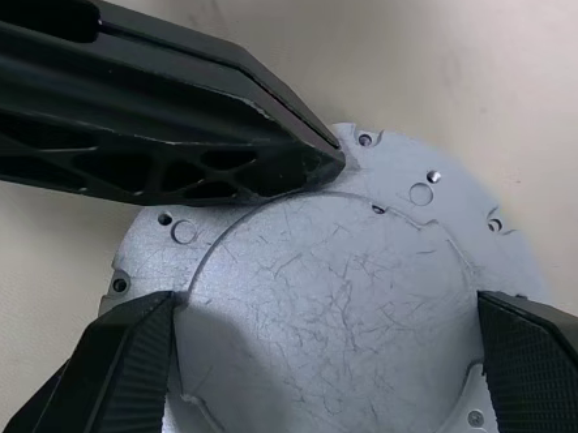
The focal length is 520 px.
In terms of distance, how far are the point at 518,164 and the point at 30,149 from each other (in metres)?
0.13

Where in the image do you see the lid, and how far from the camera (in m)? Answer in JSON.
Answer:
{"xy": [330, 355], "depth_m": 0.094}

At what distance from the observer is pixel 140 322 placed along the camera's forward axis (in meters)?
0.08

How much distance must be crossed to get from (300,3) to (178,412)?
12.2cm

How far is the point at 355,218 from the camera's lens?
102 millimetres

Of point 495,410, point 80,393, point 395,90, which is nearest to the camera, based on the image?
point 80,393

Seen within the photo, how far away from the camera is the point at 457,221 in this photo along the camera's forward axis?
0.11m

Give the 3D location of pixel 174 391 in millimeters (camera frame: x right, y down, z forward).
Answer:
(-21, 33, 93)

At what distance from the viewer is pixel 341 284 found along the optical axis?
0.10 meters

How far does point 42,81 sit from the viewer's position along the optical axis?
6.8 cm

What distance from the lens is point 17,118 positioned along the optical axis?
69 mm

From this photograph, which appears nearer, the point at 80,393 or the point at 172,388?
the point at 80,393

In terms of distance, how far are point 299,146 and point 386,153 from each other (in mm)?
27

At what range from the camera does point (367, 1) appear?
160mm

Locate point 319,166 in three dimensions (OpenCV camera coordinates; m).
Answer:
(0.006, -0.009, 0.100)

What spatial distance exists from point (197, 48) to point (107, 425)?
57mm

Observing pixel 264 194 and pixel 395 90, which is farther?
pixel 395 90

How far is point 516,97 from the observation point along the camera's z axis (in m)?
0.16
